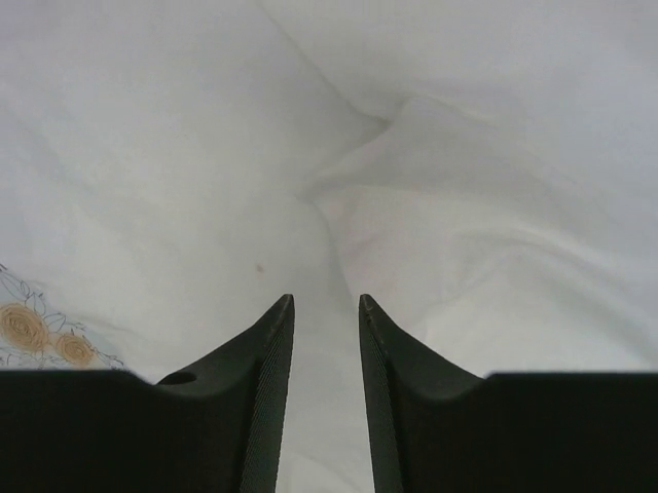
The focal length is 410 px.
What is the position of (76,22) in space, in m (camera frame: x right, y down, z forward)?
(-0.129, -0.117, 0.204)

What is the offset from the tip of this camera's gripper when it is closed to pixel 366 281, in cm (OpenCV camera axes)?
(2.2, -0.2, 7.9)

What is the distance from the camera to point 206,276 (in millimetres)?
244

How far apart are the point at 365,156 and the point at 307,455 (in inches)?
8.37

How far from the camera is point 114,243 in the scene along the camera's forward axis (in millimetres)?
246

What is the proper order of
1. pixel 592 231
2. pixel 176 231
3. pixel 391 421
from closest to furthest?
pixel 391 421 → pixel 592 231 → pixel 176 231

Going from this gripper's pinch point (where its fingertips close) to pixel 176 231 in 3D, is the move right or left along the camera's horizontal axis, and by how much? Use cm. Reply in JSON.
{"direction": "left", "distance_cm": 8.8}

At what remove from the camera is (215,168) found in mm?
219

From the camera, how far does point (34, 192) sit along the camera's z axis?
0.244 meters

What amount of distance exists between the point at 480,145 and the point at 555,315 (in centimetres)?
10.3

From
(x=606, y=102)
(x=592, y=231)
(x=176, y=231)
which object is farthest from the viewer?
(x=176, y=231)

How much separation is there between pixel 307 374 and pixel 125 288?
5.08 inches

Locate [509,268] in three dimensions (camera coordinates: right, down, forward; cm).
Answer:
(9.5, 0.9, 21.2)

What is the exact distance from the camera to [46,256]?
0.851 ft

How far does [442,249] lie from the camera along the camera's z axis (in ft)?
0.704

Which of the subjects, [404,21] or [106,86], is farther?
[106,86]

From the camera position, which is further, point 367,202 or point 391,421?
point 367,202

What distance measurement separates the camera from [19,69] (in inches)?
8.57

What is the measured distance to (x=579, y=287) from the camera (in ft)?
0.687

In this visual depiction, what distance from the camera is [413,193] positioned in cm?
20.7

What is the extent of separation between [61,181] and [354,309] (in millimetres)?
190

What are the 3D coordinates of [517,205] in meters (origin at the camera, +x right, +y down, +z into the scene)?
(0.094, -0.022, 0.200)

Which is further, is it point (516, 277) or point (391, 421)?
point (516, 277)

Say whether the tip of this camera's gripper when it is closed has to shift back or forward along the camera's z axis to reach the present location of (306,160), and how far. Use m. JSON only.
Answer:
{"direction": "forward", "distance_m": 0.061}

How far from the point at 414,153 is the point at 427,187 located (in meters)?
0.018

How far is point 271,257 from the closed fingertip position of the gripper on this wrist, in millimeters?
90

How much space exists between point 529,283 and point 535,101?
9.2 centimetres
